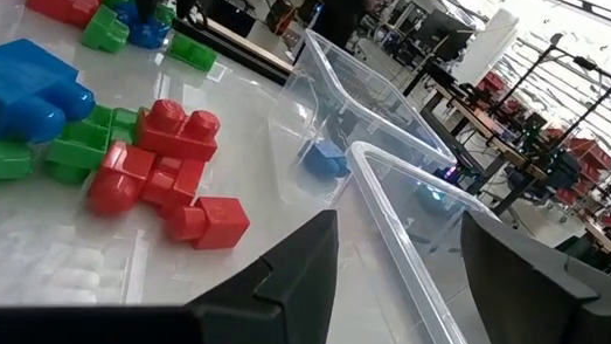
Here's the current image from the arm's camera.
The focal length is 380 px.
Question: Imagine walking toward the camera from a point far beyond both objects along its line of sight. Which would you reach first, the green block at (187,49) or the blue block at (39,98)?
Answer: The green block

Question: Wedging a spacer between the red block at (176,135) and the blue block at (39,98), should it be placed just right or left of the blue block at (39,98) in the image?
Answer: Right

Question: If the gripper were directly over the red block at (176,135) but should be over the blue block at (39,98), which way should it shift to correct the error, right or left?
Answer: Left

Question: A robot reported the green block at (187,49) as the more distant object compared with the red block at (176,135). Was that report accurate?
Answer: Yes

